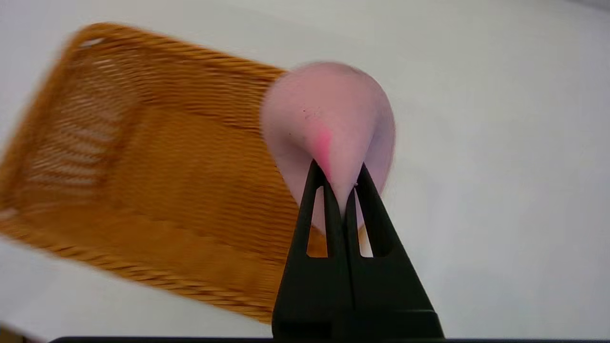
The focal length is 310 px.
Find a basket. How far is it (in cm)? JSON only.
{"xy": [145, 192], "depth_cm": 31.8}
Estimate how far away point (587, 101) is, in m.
0.36
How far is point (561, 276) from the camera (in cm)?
30.7
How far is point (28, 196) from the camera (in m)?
0.26
